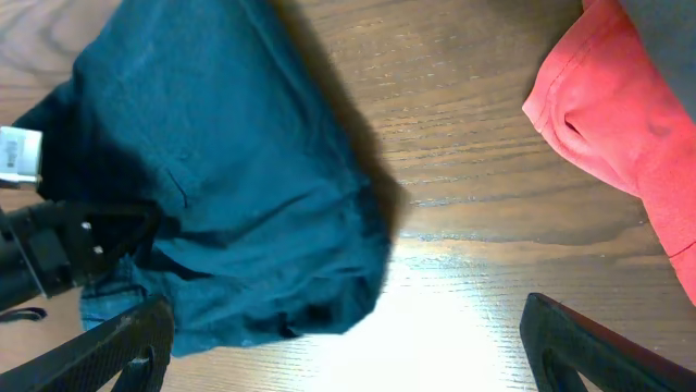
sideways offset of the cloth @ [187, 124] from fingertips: 0.14m left
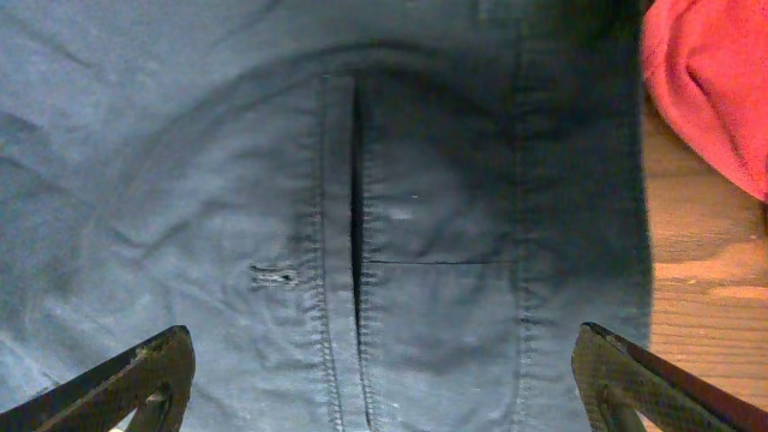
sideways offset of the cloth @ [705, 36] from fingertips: 0.13m right
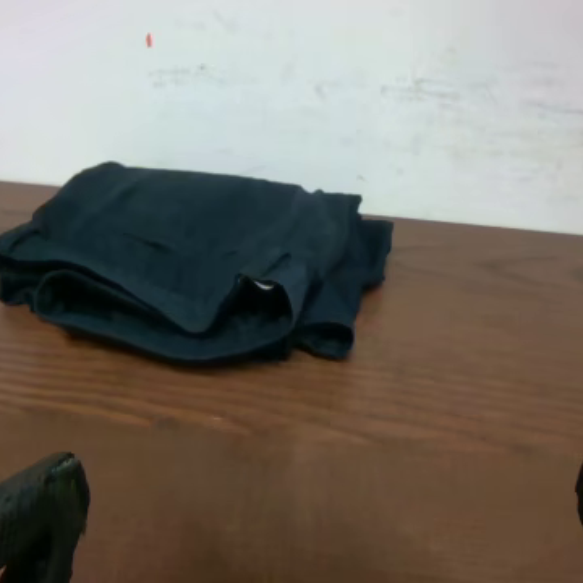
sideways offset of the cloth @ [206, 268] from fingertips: 0.10m left
